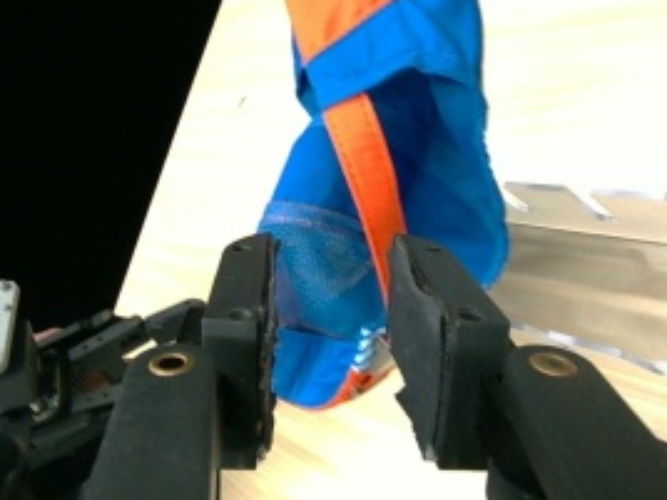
depth reading for the rack @ 658,272 (metres): 0.275
depth reading for the spot at 140,180 (metres): 1.276
depth reading for the spot at 43,13 (metres): 1.042
